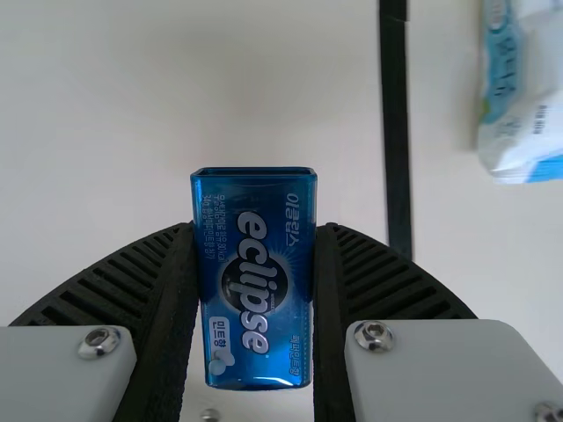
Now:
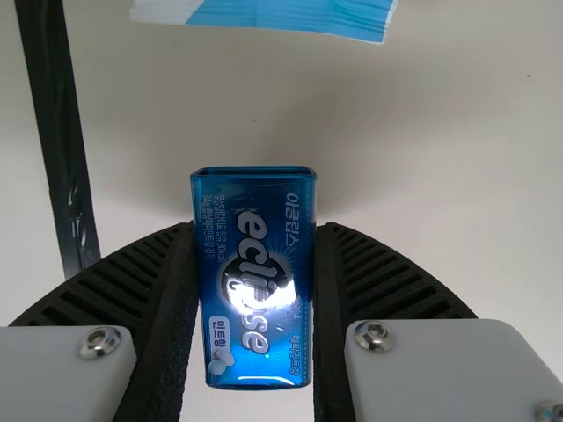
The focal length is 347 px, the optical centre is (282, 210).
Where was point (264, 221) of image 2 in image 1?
moved
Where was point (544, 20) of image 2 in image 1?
out of view
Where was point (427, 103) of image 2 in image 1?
out of view
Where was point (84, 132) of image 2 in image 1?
[416, 233]
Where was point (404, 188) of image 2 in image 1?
out of view
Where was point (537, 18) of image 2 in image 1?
out of view
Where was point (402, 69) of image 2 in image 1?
out of view
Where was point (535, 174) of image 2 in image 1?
out of view
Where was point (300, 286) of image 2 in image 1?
moved
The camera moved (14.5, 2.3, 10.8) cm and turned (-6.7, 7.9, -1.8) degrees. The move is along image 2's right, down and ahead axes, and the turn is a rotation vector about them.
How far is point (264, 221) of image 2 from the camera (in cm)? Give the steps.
Same point in image 1: it moved, so can't triangulate
Estimated depth ≈ 10.5 cm
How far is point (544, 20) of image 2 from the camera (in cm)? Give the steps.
Same point in image 1: out of view, so can't triangulate
Estimated depth ≈ 14.3 cm
